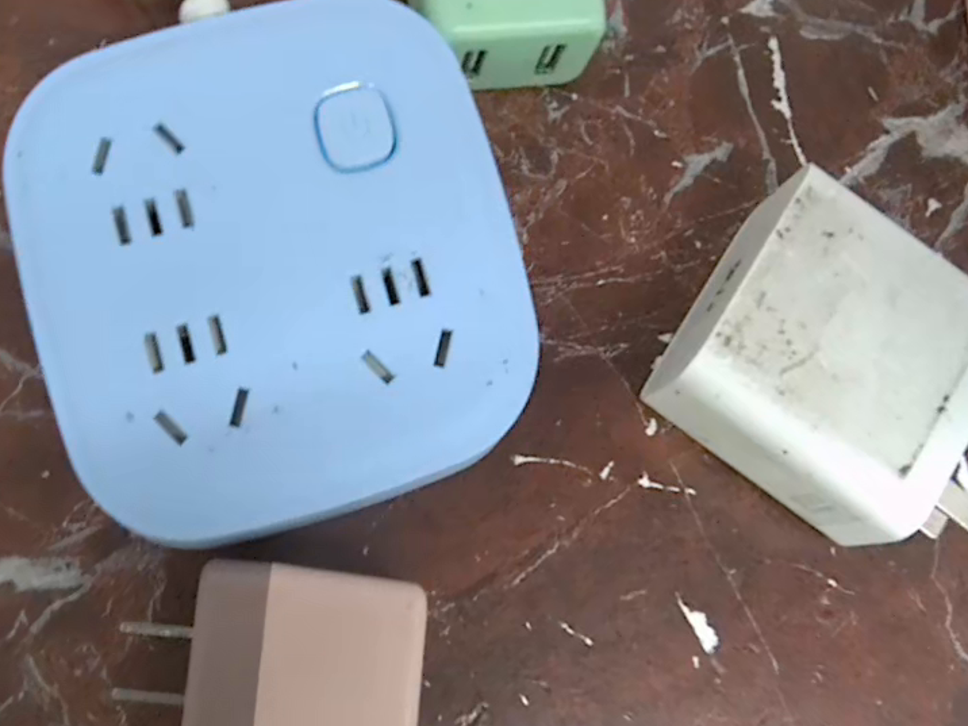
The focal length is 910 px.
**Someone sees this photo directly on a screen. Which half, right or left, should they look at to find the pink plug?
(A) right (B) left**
B

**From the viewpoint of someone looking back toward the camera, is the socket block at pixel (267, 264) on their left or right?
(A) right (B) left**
A

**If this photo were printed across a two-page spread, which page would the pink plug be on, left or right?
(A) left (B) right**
A

